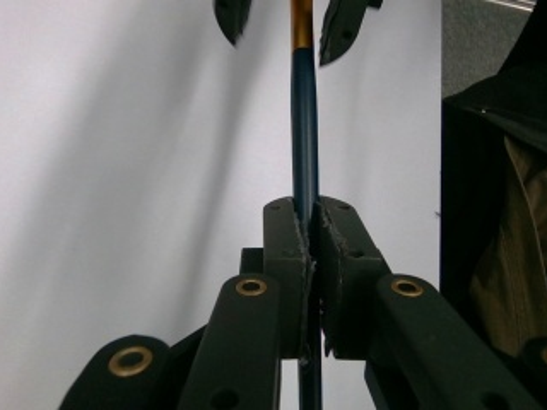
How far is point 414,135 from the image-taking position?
8.48 inches

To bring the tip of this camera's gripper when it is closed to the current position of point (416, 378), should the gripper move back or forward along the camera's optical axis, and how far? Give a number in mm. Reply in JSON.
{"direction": "back", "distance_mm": 61}

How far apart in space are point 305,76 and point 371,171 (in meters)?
0.121

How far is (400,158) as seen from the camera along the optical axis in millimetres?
210

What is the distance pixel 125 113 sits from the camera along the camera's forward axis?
20.1 centimetres

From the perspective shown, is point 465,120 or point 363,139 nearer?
point 363,139

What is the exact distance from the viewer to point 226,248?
183 mm

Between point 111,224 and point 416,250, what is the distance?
6.07 inches

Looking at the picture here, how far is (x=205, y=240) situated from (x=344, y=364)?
0.087m

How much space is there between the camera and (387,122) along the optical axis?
21.7 centimetres

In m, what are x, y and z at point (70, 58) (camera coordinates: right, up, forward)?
(-0.115, 0.083, 0.210)

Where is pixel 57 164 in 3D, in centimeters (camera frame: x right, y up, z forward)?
(-11.0, 2.1, 18.8)

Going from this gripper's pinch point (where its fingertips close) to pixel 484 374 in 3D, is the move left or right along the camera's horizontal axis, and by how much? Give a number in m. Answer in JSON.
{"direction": "right", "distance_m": 0.018}

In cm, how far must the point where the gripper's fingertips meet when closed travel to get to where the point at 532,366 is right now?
6.8

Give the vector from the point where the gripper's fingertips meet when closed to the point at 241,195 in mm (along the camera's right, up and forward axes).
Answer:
(-26, 12, 79)

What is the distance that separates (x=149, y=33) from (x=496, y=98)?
1.150ft

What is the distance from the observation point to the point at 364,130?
213 millimetres

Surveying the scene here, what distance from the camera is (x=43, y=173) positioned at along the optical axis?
0.186 m

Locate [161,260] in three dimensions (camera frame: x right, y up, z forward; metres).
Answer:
(-0.054, -0.027, 0.178)

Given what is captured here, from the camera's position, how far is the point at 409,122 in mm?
218

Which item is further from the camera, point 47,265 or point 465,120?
point 465,120

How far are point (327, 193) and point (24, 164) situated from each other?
0.511 ft

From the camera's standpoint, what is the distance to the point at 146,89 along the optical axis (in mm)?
208

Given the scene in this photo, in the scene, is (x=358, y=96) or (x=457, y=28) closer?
(x=358, y=96)

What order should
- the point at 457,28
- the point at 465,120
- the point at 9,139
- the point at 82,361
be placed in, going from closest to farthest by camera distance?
the point at 82,361 < the point at 9,139 < the point at 465,120 < the point at 457,28

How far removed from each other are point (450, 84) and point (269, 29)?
986mm

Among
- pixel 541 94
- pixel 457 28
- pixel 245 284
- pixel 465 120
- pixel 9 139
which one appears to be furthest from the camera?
pixel 457 28
